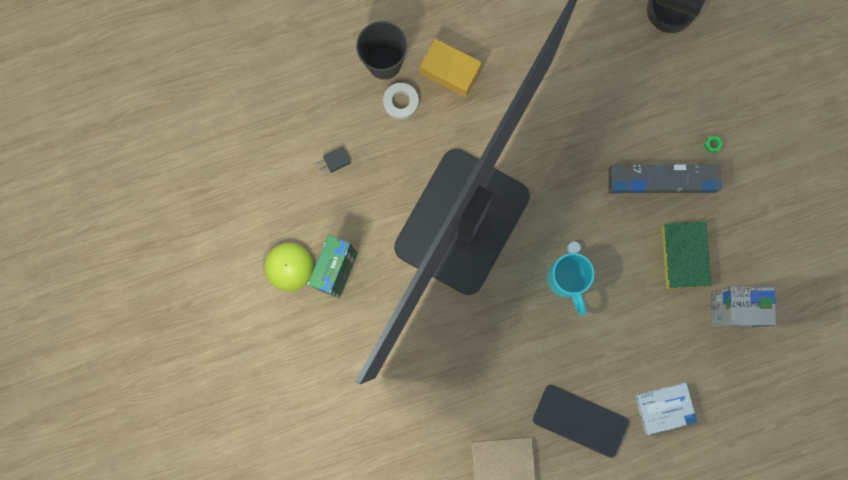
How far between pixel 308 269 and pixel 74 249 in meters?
0.423

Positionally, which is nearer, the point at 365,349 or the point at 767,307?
the point at 767,307

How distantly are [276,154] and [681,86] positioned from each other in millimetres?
726

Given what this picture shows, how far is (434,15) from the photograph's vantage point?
1940 mm

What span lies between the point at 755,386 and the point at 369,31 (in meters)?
0.898

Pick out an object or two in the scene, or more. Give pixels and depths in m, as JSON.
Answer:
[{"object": "box", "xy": [743, 307], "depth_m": 1.749}]

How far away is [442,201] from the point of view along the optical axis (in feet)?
6.215

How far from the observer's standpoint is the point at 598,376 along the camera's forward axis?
6.135ft

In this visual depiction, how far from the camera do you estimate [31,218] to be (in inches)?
75.10

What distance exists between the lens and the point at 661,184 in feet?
6.132

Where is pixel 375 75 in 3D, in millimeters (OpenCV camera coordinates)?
(-85, -287, 1897)

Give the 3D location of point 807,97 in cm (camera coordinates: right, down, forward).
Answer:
(67.8, -25.2, 191.8)

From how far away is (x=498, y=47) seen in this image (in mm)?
1933

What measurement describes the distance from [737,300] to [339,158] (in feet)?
2.332

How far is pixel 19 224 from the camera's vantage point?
6.255ft

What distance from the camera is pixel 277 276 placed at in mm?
1821
